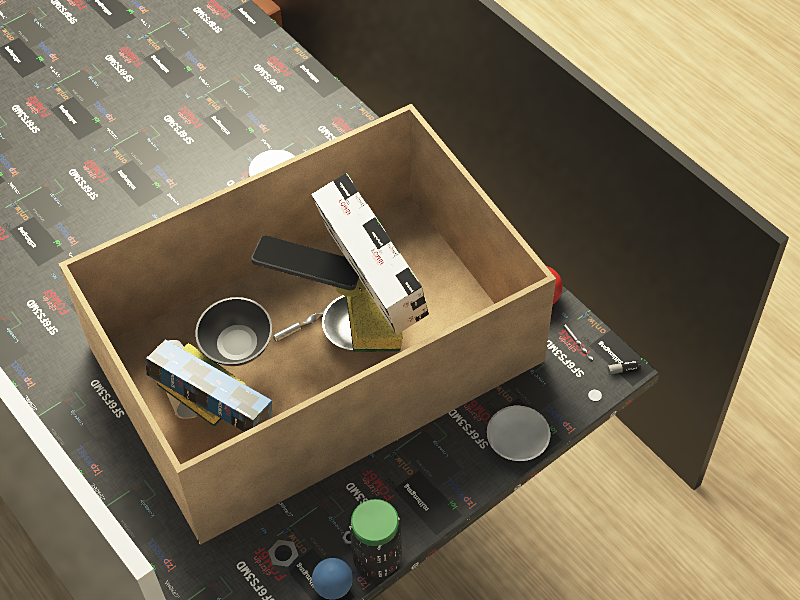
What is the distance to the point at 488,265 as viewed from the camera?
2141 mm

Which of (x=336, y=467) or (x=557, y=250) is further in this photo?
(x=557, y=250)

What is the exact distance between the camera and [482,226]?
2.090 metres

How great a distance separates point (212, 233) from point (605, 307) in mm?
852

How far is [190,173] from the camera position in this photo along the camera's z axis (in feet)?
7.755

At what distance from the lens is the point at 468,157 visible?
8.935 feet

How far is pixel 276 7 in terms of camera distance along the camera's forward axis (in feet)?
10.073

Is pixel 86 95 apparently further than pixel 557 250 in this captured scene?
No

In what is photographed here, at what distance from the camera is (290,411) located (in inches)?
72.12

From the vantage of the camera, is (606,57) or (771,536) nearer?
(771,536)

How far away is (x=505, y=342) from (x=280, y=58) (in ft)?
2.665

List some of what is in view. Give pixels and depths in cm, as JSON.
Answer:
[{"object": "bowl", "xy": [518, 433], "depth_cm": 205.3}, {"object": "box", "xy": [371, 253], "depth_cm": 190.2}]

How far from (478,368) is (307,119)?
0.651 meters

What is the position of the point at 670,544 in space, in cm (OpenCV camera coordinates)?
(52.7, 47.6, 265.3)

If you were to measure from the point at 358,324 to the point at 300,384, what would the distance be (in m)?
0.132

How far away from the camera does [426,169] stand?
219.6 cm

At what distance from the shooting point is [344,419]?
1919 mm

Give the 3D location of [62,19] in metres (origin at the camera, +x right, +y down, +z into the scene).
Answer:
(-0.642, -0.533, 2.589)
